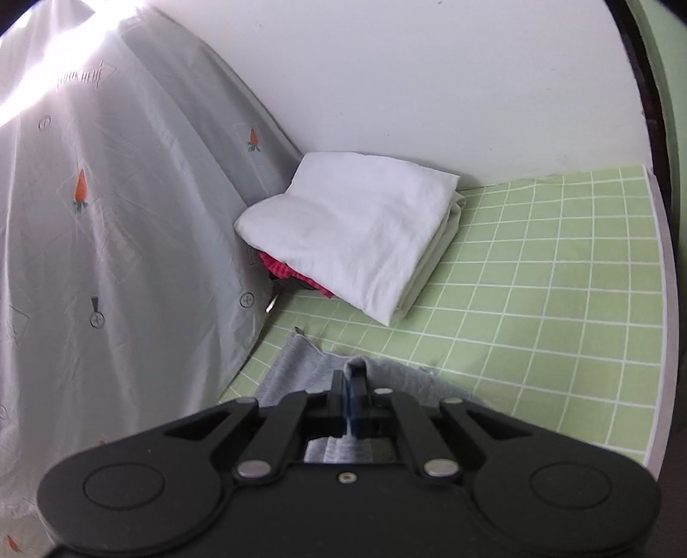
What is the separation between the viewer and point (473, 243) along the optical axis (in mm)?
416

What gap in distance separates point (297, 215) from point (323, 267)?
0.141 m

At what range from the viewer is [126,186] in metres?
0.424

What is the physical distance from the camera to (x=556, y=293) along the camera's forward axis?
0.935 ft

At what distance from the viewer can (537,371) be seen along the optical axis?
0.252 m

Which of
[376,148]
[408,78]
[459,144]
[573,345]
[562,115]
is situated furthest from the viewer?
[376,148]

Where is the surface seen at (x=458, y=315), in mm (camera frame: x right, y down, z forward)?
(126, 22, 358)

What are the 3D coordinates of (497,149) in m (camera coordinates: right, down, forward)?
(0.221, -0.221, 0.404)

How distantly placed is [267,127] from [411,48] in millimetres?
359

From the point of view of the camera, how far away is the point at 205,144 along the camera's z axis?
1.629ft

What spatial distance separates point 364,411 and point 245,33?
64.8 centimetres

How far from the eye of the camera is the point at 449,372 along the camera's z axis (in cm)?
31.8

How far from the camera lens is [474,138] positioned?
1.353ft

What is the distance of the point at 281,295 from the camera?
69.4 centimetres

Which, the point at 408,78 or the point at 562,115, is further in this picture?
the point at 408,78

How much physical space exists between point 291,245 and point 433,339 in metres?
0.249

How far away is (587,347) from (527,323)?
0.072 meters

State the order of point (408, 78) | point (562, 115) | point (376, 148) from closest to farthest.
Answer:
point (562, 115) → point (408, 78) → point (376, 148)

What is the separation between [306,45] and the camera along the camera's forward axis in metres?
0.404

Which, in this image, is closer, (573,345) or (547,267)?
(573,345)

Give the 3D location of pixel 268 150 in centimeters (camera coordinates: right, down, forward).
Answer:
(-17.1, -30.5, 60.0)

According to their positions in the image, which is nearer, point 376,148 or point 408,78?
point 408,78

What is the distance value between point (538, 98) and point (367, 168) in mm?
300
